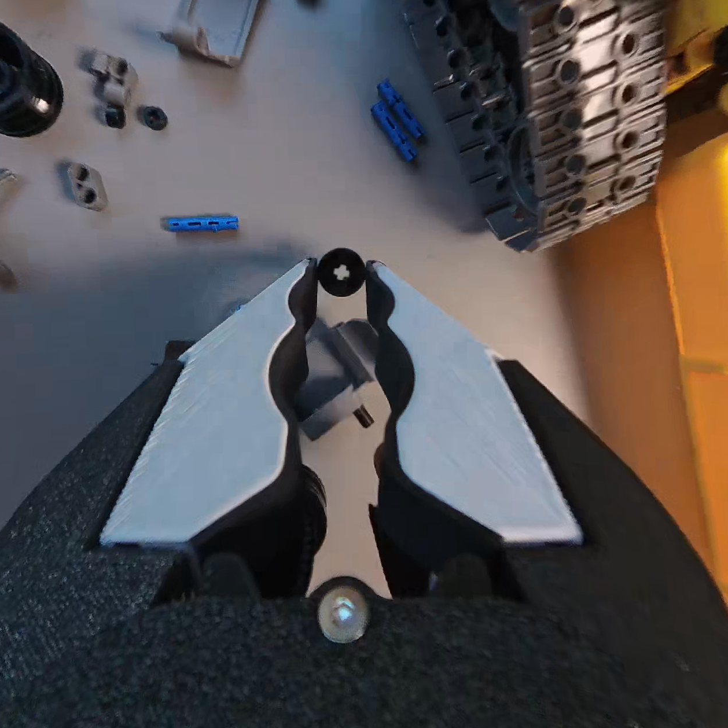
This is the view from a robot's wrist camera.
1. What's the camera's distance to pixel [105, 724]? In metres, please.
0.047 metres
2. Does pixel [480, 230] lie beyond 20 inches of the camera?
No
